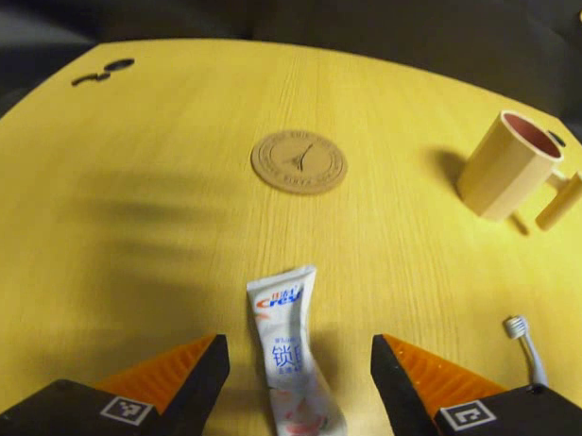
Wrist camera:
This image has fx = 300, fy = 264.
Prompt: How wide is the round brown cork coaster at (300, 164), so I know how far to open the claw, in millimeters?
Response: 93 millimeters

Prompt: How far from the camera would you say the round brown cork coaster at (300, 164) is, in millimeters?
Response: 285 millimeters

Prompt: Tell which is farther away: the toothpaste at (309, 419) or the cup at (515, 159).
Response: the cup

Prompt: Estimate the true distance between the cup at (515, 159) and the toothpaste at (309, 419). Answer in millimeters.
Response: 282 millimeters

